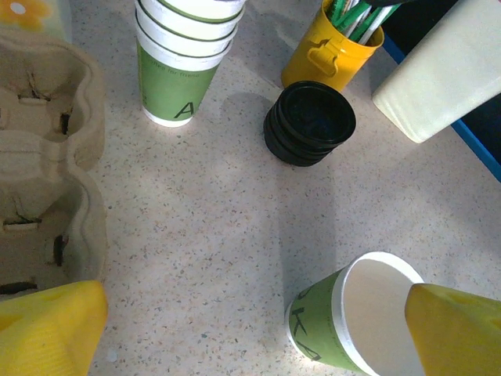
Question: If the wrist camera rolled 180 degrees about its lens axis, on which side of the cardboard carrier at pixel (x=38, y=180) would the open cup at pixel (x=351, y=313) appear, left or right?
Answer: left

Question: Camera's view: is rightward or leftward the way to push the open cup at pixel (x=351, y=313) so it ends up touching the cardboard carrier at pixel (x=38, y=180)?
Answer: leftward

